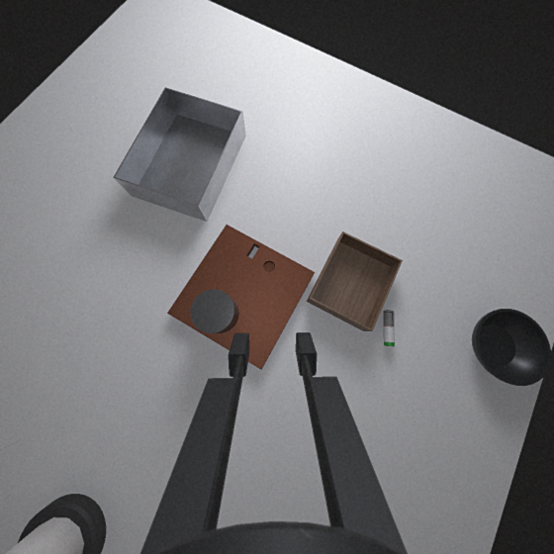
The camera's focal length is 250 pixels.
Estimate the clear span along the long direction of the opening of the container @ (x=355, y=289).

Around 0.106 metres.

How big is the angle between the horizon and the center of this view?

Around 77 deg.

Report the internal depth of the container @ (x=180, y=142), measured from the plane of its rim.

Around 0.047 metres.

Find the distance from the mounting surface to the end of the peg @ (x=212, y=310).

Around 0.048 metres.

